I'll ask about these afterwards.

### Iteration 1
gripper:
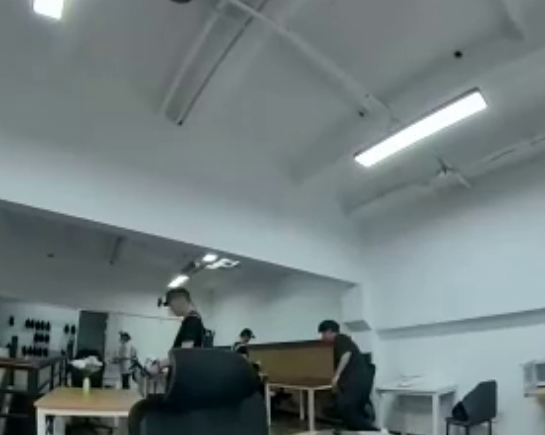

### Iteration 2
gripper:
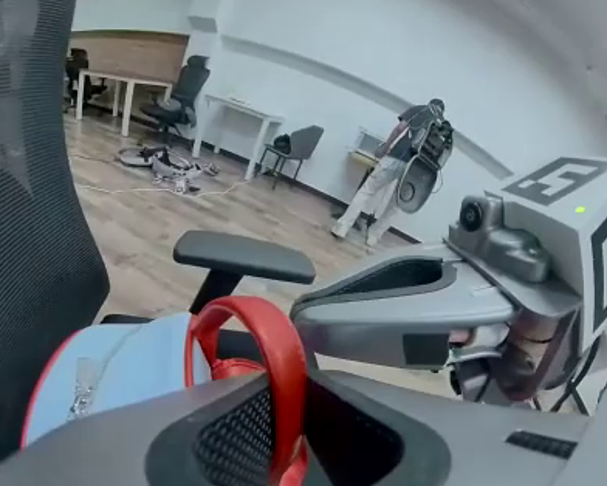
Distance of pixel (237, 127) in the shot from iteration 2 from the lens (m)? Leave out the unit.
2.86

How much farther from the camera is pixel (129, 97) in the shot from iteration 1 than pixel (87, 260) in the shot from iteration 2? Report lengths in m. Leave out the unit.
2.72

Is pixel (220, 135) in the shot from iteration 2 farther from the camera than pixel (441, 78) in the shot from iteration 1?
Yes.

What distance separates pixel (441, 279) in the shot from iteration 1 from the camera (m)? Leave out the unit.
3.08

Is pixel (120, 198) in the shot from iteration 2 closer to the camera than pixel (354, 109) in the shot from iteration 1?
Yes.

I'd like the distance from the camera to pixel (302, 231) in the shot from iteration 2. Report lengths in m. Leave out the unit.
2.06

